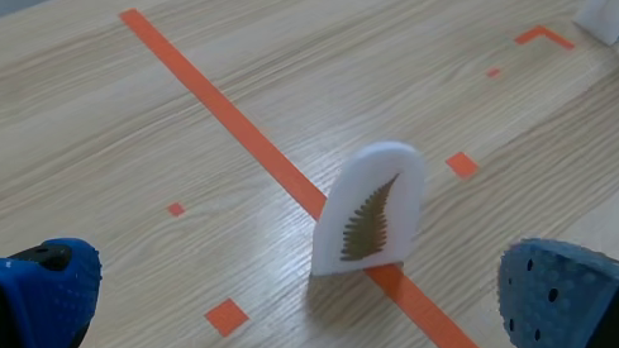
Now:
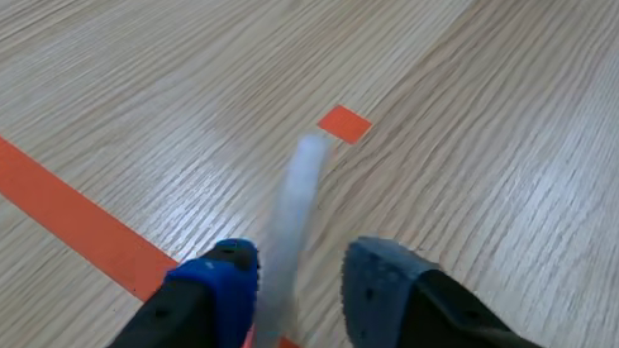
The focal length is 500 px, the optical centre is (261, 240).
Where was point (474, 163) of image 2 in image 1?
[538, 205]
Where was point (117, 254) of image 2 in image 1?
[318, 211]
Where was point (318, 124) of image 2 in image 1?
[445, 162]
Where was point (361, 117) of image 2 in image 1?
[473, 162]
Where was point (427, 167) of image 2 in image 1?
[506, 201]
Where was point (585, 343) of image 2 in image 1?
hidden
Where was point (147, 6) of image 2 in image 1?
[352, 67]
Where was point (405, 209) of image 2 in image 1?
[484, 222]
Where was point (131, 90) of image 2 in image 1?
[336, 121]
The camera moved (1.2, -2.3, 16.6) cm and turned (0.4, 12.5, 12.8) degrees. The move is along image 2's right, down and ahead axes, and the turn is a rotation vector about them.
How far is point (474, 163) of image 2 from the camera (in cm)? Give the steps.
Match in image 1: (538, 205)
Lens distortion: small
Without the rotation = (538, 205) rotated by (-0.4, -12.5, -12.8) degrees = (397, 168)
Disparity in x = 397 - 474 = -77 px
Pixels from centre = 397 - 261 = 136 px
Depth = (focal length * move right - pixels from centre * move ahead) / disparity = (500 * 1.2 - 136 * 16.6) / (-77) = (600 - 2257.6) / (-77) = -1657.6 / (-77) = 21.5 cm
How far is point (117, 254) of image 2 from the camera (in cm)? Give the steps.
Match in image 1: (318, 211)
Lens distortion: small
Without the rotation = (318, 211) rotated by (-0.4, -12.5, -12.8) degrees = (202, 215)
Disparity in x = 202 - 117 = 85 px
Pixels from centre = 202 - 261 = -59 px
Depth = (focal length * move right - pixels from centre * move ahead) / disparity = (500 * 1.2 - (-59) * 16.6) / 85 = (600 - (-979.4)) / 85 = 1579.4 / 85 = 18.6 cm
